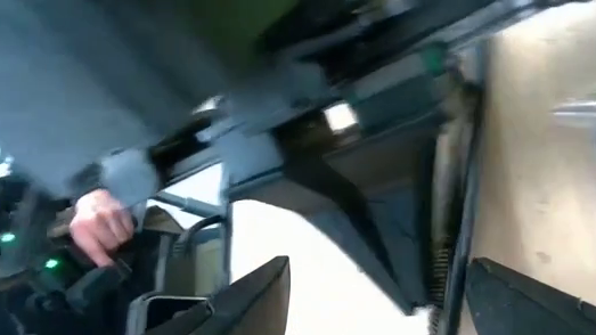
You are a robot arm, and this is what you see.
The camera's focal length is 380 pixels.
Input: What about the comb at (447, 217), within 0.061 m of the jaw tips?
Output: Yes
